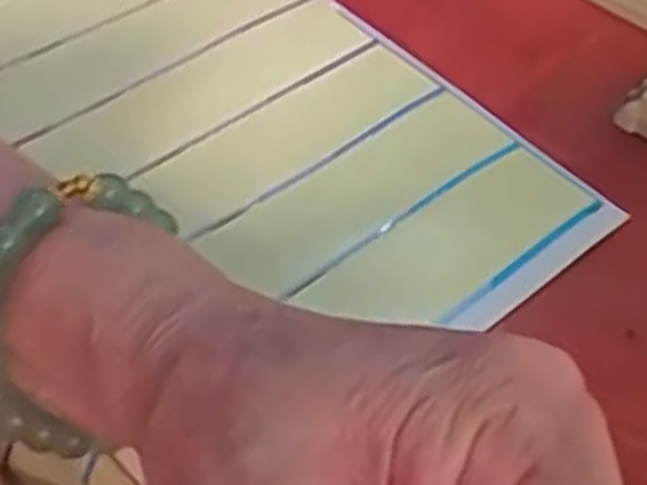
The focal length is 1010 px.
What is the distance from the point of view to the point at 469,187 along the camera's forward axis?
0.425 m

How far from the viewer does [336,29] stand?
426 mm

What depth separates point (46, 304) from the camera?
0.763 feet

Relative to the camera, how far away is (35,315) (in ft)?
0.775

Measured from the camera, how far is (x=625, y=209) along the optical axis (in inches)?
13.33

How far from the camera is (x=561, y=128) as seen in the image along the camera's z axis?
36.2 cm

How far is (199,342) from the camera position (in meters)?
0.194

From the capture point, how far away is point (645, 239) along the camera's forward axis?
1.095 feet

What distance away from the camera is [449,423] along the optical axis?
6.55 inches
